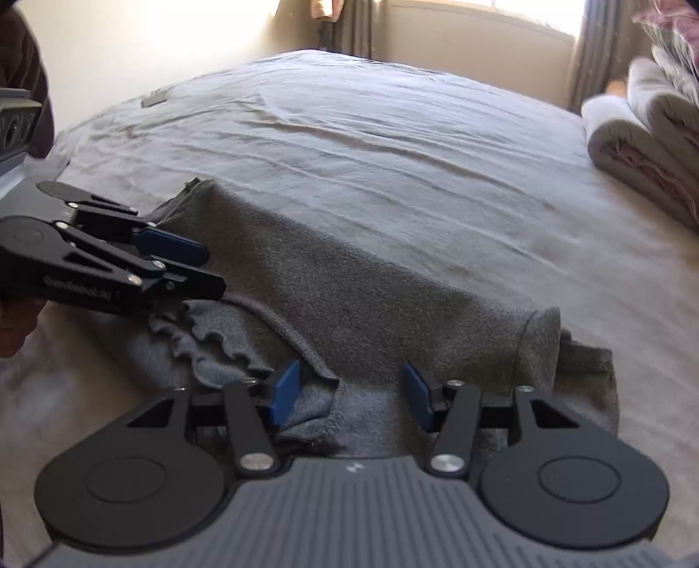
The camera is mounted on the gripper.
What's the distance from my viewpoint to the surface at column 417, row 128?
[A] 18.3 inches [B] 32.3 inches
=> A
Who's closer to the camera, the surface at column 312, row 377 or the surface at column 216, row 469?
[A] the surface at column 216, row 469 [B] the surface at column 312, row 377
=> A
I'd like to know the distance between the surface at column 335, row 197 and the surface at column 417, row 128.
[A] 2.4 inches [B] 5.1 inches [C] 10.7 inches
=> C
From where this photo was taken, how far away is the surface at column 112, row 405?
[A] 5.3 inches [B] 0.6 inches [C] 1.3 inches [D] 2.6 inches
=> A
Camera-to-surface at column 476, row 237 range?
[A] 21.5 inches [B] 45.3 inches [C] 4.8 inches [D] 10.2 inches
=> D
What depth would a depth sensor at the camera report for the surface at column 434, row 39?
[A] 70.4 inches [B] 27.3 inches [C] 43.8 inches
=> A
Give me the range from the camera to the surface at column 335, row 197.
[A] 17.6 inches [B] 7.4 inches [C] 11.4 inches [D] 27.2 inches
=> C
